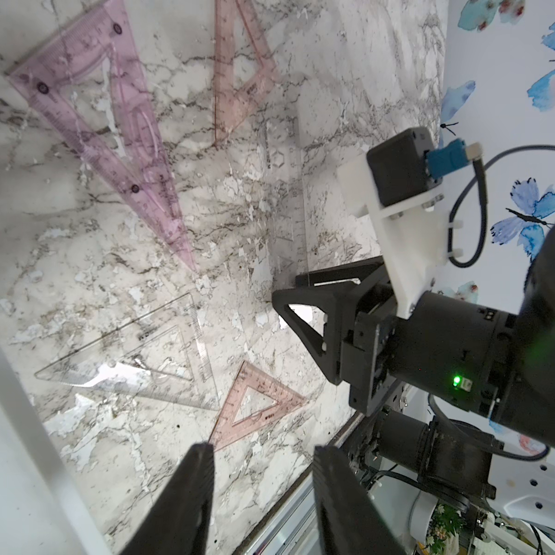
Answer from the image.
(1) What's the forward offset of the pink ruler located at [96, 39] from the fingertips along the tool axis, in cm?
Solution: 11.2 centimeters
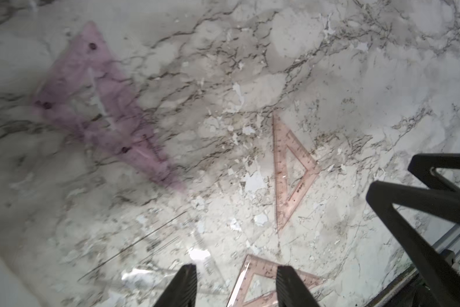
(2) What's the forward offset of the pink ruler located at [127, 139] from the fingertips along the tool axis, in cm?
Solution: 7.7 centimeters
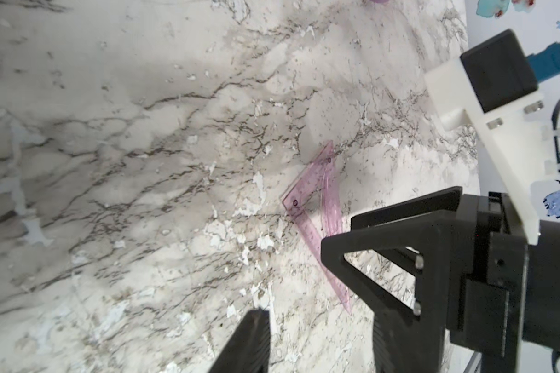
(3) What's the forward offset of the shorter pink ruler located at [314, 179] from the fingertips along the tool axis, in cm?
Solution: 13.7 centimeters
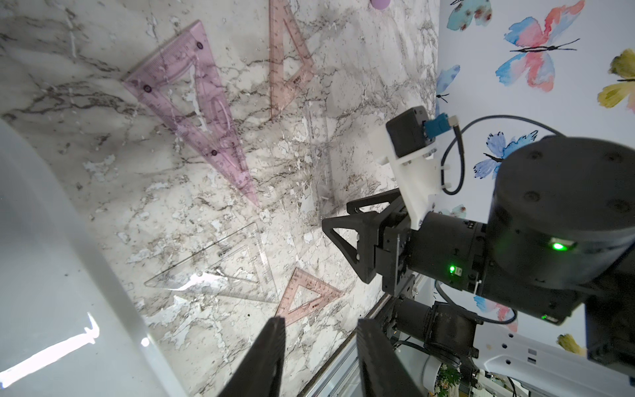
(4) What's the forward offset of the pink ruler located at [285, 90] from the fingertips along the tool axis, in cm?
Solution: 17.3 centimeters
